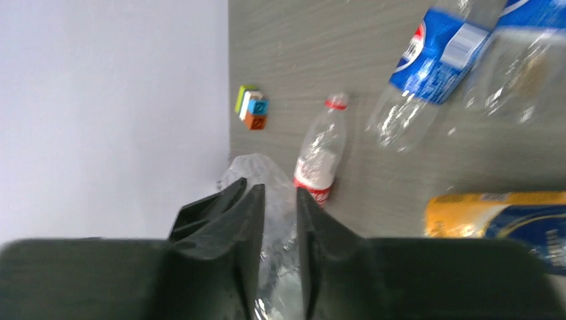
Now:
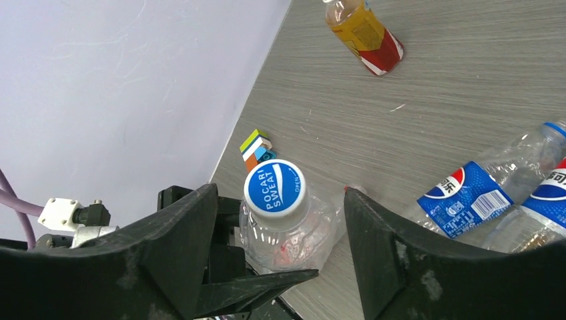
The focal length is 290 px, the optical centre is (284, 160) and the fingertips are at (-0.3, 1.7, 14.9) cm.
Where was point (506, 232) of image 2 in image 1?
[482, 69]
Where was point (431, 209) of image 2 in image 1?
[404, 82]
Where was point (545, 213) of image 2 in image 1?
[521, 22]
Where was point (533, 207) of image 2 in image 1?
[508, 23]
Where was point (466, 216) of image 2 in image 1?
[440, 72]
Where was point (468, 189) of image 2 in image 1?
[431, 41]
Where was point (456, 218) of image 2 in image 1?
[430, 79]
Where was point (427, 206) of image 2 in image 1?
[400, 81]
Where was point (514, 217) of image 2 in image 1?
[488, 46]
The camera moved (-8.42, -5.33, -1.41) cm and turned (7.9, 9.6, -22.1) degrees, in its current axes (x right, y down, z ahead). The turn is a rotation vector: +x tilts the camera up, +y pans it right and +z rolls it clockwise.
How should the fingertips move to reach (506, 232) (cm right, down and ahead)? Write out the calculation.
In image 1: (482, 69)
Lens distortion: small
Corrected for the turn = (482, 69) rotated by (-7.9, -9.6, 22.1) degrees = (426, 180)
Parallax in x = 426 - 506 = -80 px
Pixels from centre = 426 - 284 = 142 px
Depth = (focal length * move right - pixels from centre * move ahead) / parallax = (290 * (-8.42) - 142 * (-1.41)) / (-80) = (-2441.8 - (-200.22)) / (-80) = -2241.58 / (-80) = 28.0 cm
Right of the camera ~ 21.7 cm
Down from the camera ~ 7.0 cm
From the fingertips = (right, down, depth) - fingertips = (21.7, 7.0, 28.0) - (-0.3, 1.7, 14.9) = (22.0, 5.3, 13.1) cm
Between the fingers? no
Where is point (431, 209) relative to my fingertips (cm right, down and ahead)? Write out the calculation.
In image 1: (404, 82)
Lens distortion: small
Corrected for the turn = (404, 82) rotated by (-7.9, -9.6, 22.1) degrees = (361, 164)
Parallax in x = 361 - 431 = -70 px
Pixels from centre = 361 - 284 = 77 px
Depth = (focal length * move right - pixels from centre * move ahead) / parallax = (290 * (-8.42) - 77 * (-1.41)) / (-70) = (-2441.8 - (-108.57)) / (-70) = -2333.23 / (-70) = 33.3 cm
Right of the camera = (x - centre x) * depth / focal length = (431 - 284) * 33.3 / 290 = 16.9 cm
Down from the camera = (y - centre y) * depth / focal length = (209 - 160) * 33.3 / 290 = 5.6 cm
From the fingertips = (right, down, depth) - fingertips = (16.9, 5.6, 33.3) - (-0.3, 1.7, 14.9) = (17.2, 3.9, 18.4) cm
Between the fingers? no
